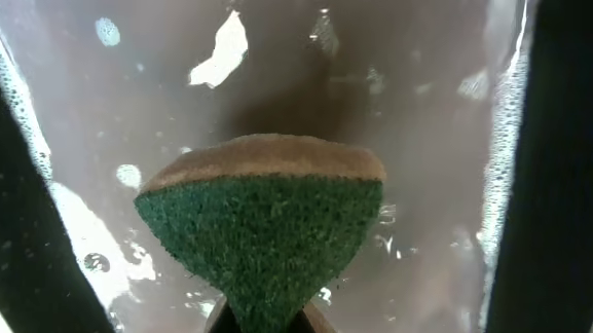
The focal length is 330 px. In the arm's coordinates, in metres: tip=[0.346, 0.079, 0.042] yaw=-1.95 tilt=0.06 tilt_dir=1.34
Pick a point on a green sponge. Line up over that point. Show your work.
Green sponge: at (259, 226)
Spot straight below the gripper: (268, 226)
Gap right in the picture: about 0.000 m
Gap up in the picture: about 0.035 m
Picture right, in the arm's axes = (cos(yaw), sin(yaw)) = (cos(-1.95), sin(-1.95)) = (-0.370, -0.929)
Picture up, in the arm's axes = (-sin(yaw), cos(yaw)) = (0.929, -0.370)
Move = gap right * picture right + gap up * picture up = 0.000 * (-0.370, -0.929) + 0.035 * (0.929, -0.370) = (0.033, -0.013) m
Goal = tip + move = (0.346, 0.079) + (0.033, -0.013) = (0.379, 0.066) m
Length of the move = sqrt(0.033^2 + (-0.013)^2) = 0.035 m
Lined up to begin with (within 0.02 m)? 0.035 >= 0.02, so no
